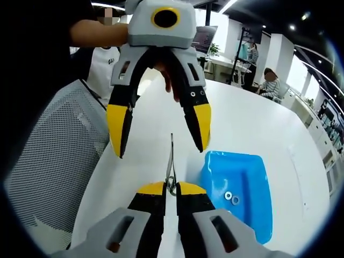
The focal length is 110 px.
Distance of the spot at (218, 65) from the lens (centimetres)?
=> 220.1 centimeters.
How far away does the spot at (260, 96) sit from the point where this was shot (centimetres)?
=> 54.5 centimeters.
Of the two, the spot at (75, 136) and the spot at (151, 189), which one is farther back?
=> The spot at (75, 136).
How far does the spot at (170, 209) lie from the point of view of this shot (centimetres)?
=> 15.0 centimeters.
